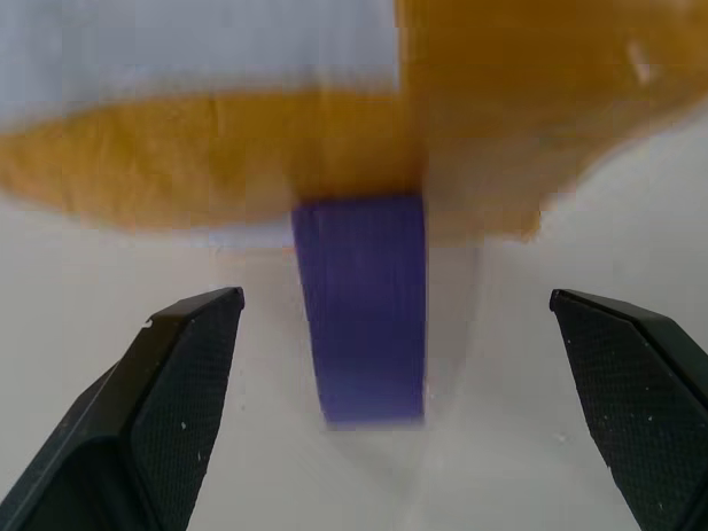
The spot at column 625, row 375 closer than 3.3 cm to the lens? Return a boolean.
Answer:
false
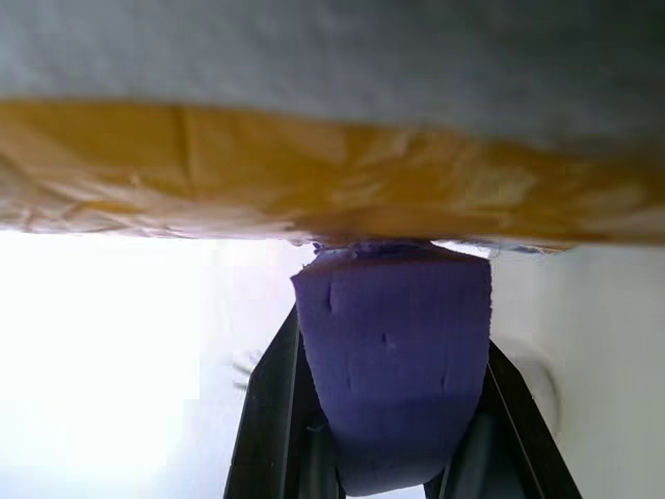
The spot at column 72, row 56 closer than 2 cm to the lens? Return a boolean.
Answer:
false
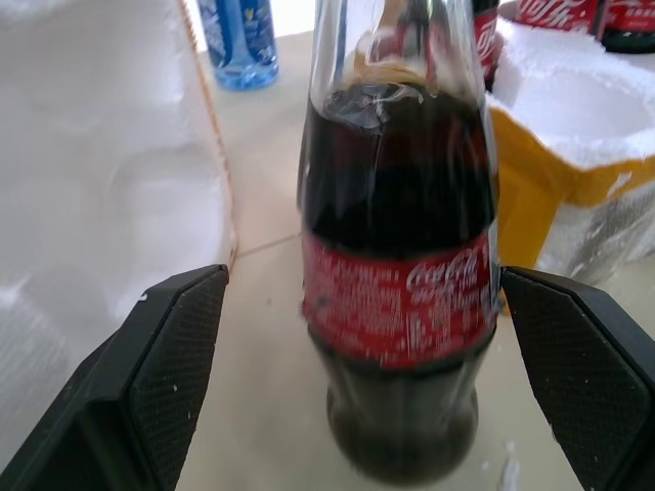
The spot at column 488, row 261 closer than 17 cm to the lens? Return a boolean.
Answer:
true
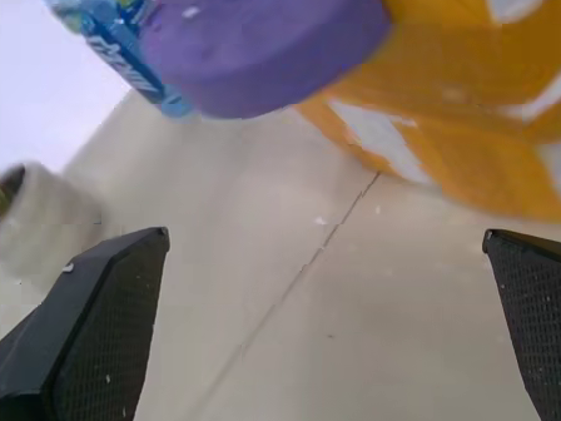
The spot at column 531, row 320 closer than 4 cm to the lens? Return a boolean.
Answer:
false
